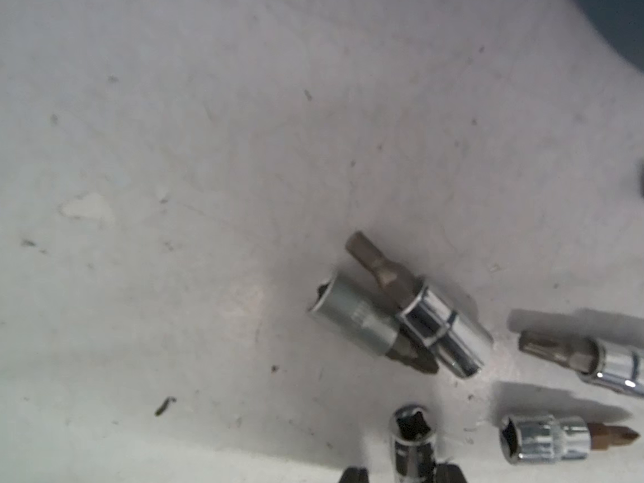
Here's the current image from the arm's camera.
[request] In this picture, how far from the camera is the point at (428, 284) in cm?
[reply] 7.7
[request] Camera-to-point at (96, 401) range in cm?
[reply] 9.5
[request] Estimate, in the real 3D scene, the distance from the desktop at (70, 308) to the point at (214, 27). Use cm.
[reply] 6.1
[request] How much distance separates the camera from the desktop at (70, 308) in cm?
[reply] 8.7
[request] Quick one: the point at (574, 469) nearer the lens than the point at (214, 27)? Write 1 for yes and 0 for no.
[reply] 0
